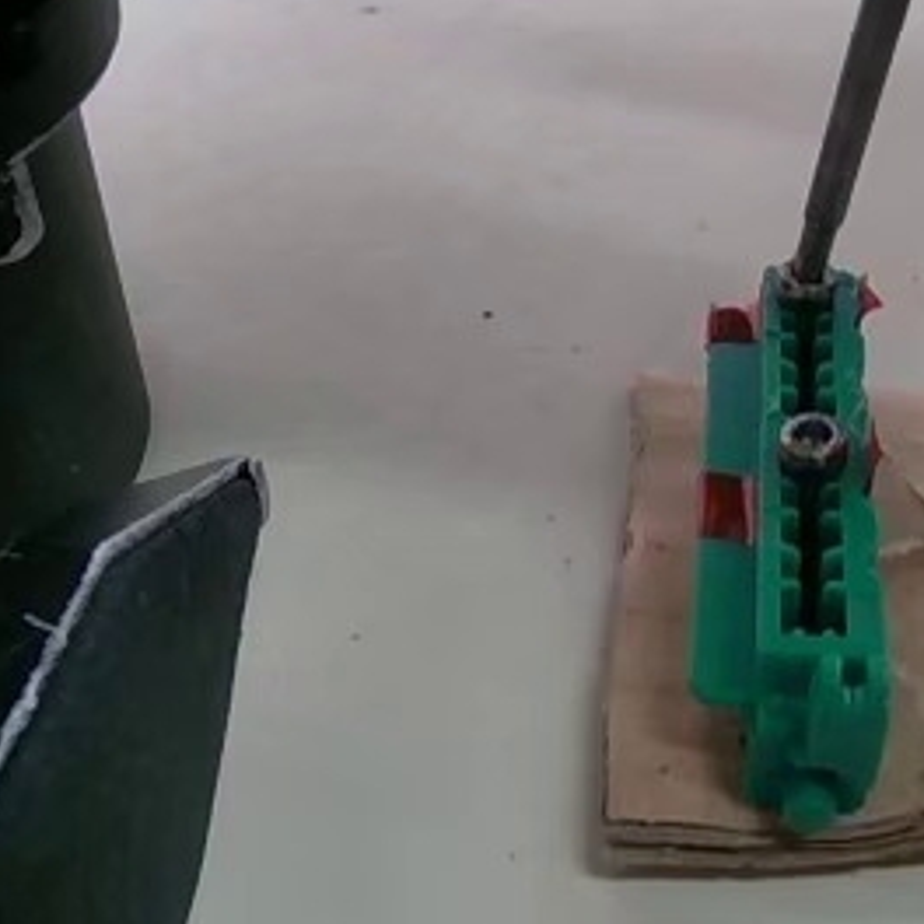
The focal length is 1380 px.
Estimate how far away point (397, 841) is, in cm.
9.2
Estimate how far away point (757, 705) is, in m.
0.093
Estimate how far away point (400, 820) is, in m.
0.094
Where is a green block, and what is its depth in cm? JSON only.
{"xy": [792, 649], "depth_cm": 9.0}
